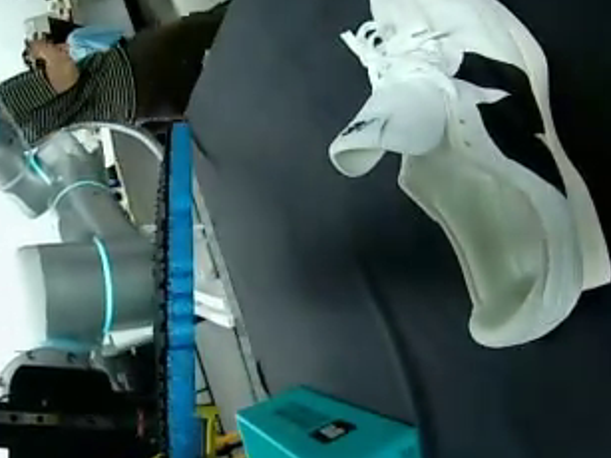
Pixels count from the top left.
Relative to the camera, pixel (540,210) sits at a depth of 222 millimetres.
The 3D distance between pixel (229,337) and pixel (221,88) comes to 2793 millimetres.
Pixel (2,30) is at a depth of 2869 millimetres.
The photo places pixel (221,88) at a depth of 741 millimetres.
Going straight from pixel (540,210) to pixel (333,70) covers 314 millimetres.
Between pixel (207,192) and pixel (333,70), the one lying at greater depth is pixel (207,192).
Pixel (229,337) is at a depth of 3254 millimetres.
